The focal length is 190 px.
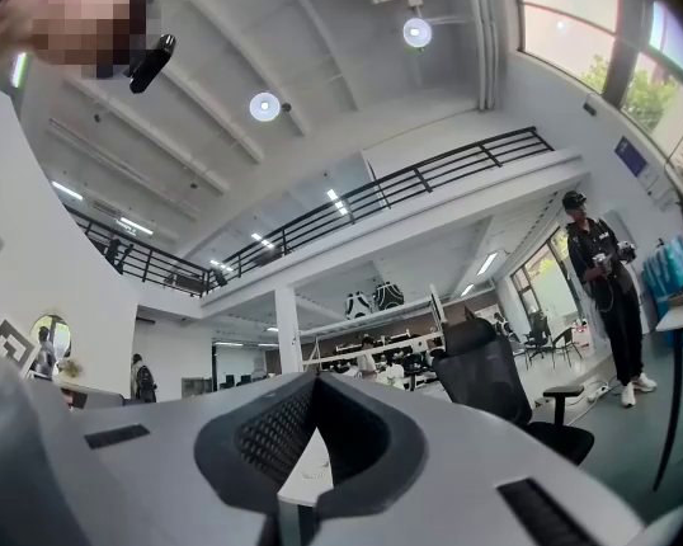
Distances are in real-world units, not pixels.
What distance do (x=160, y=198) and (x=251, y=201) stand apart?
145.32 inches

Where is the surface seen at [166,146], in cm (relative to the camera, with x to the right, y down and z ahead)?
(-438.4, -334.8, 321.3)

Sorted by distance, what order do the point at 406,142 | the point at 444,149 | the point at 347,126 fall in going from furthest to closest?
the point at 347,126 > the point at 406,142 > the point at 444,149

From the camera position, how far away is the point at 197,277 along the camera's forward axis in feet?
13.404

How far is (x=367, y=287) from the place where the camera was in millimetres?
4292

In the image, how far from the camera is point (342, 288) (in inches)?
164.28

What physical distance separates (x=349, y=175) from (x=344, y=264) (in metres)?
4.061

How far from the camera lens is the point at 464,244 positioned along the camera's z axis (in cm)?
328.5

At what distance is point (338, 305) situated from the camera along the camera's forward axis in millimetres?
5105

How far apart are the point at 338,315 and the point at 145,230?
25.405 feet

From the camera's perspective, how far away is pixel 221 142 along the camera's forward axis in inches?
155.09

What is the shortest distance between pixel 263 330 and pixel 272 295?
272.3cm

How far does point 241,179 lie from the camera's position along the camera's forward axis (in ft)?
16.149

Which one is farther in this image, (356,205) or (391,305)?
(356,205)

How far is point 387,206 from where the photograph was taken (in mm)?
2821

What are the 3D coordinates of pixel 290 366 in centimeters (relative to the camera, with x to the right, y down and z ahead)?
(-69.1, 129.2, 240.1)

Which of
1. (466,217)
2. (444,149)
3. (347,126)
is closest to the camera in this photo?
(466,217)

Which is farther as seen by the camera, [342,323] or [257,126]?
[257,126]

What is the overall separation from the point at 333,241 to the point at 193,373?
195.59 inches

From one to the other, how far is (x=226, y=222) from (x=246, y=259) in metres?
1.537

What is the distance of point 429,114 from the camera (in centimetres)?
313.1

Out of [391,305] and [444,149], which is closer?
[391,305]

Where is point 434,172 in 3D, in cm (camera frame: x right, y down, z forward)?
(149.8, -159.0, 272.4)
